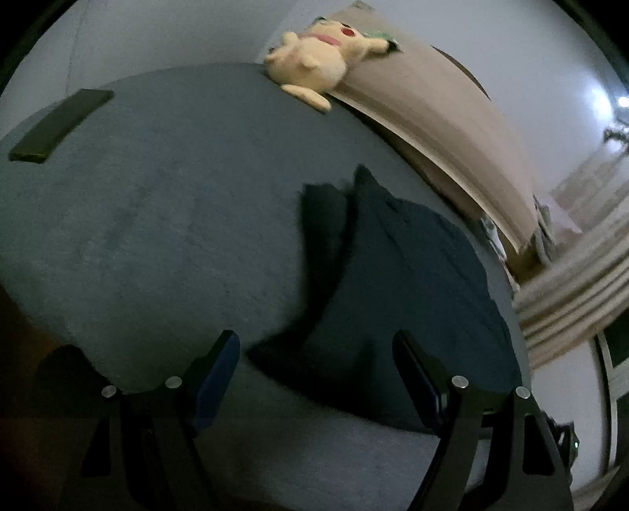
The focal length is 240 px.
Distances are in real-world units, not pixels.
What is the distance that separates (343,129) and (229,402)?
0.562 m

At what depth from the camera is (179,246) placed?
0.156 meters

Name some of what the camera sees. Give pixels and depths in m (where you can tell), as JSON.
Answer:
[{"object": "grey bed", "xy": [157, 204], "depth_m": 0.159}, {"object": "dark navy garment", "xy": [412, 283]}]

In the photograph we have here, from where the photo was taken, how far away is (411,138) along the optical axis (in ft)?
2.076

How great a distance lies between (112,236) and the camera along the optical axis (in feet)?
0.413

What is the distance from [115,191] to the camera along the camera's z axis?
0.459 feet

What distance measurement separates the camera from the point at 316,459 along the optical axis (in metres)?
0.133

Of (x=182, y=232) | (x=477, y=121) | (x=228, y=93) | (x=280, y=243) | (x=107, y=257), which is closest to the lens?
(x=107, y=257)

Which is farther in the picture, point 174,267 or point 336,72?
point 336,72

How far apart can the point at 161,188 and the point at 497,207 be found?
946 mm

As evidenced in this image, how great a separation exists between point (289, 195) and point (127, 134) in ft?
0.668

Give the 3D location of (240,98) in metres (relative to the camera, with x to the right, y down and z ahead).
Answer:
(-0.120, -0.283, 0.314)

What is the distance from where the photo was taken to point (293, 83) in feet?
1.454

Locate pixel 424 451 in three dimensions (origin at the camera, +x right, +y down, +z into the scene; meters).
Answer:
(0.125, 0.205, 0.186)

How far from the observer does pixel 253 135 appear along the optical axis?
27.7 cm

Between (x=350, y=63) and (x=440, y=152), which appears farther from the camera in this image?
(x=440, y=152)

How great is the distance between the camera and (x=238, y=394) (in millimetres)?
132

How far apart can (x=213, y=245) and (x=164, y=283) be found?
0.051 meters
